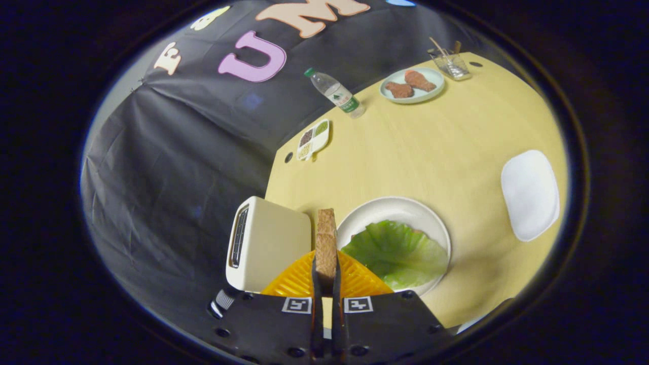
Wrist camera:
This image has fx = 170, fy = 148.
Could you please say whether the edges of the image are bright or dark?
The edges are dark, with black surrounding the rounded fisheye view.
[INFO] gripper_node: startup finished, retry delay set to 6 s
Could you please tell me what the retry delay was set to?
6 s
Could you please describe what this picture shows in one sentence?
A gripper holds a slice of bread above a light wooden table set with a toaster, a plate of lettuce, a bottle and other dishes, with a dark cloth and colourful letters behind.
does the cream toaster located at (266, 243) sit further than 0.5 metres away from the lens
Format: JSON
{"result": false}
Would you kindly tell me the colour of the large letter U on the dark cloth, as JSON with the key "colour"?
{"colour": "purple"}
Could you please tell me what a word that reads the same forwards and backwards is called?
A palindrome
